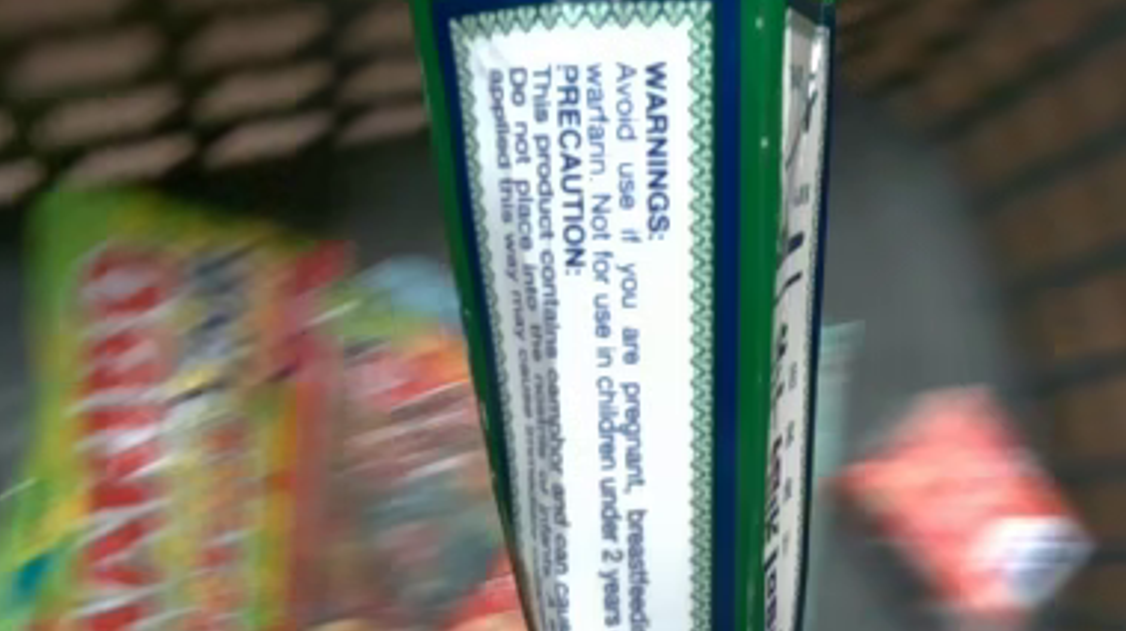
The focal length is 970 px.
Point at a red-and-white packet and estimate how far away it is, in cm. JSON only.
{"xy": [955, 490], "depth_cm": 33.1}
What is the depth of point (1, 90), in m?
0.20
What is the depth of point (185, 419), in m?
0.23
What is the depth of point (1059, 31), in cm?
29.7
